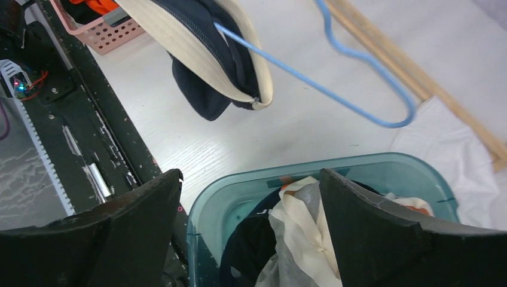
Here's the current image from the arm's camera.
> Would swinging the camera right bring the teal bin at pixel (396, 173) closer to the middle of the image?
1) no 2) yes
2
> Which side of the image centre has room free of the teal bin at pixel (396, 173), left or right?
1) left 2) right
1
